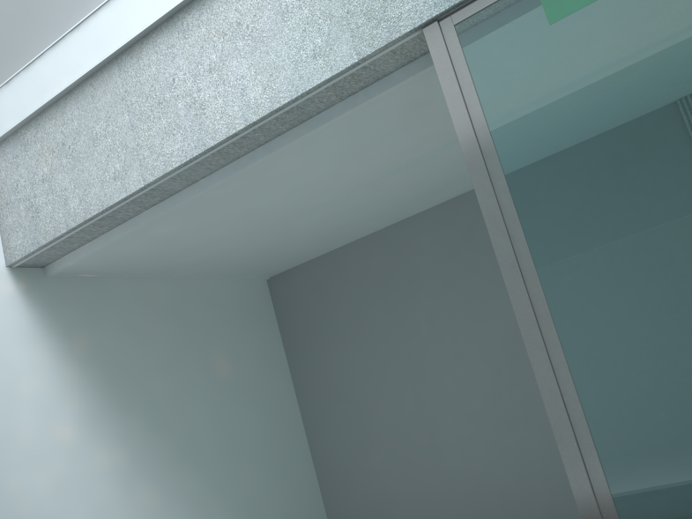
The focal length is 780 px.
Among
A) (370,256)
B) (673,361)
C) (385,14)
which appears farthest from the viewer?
(370,256)

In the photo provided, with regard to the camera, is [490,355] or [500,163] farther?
[490,355]

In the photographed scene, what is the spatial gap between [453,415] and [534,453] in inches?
20.6

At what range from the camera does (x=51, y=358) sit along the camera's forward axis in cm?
387

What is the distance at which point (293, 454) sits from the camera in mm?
5103

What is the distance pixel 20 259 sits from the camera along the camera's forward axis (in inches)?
149

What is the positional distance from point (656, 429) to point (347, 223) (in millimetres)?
2681

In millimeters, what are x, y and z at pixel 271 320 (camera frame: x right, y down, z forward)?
(-517, 419, 5381)

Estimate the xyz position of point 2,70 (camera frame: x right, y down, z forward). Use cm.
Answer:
(-174, -96, 392)

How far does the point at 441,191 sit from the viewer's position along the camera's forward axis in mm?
4505

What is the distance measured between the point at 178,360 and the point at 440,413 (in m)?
1.59

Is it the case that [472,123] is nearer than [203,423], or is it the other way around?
[472,123]

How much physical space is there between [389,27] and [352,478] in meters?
3.26

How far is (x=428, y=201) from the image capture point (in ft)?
15.2

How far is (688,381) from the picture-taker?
6.99 ft

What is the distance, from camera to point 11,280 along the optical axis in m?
3.83

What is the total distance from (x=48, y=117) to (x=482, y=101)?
221cm

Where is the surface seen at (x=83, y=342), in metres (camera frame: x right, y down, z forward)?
(-1.37, 0.43, 4.05)

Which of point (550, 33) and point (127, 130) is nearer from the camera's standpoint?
point (550, 33)

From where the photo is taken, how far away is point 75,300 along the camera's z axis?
410cm

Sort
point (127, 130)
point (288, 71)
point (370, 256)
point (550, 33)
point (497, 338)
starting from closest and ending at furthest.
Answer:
point (550, 33), point (288, 71), point (127, 130), point (497, 338), point (370, 256)

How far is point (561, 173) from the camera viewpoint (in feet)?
7.67

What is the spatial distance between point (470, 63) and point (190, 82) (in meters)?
1.22
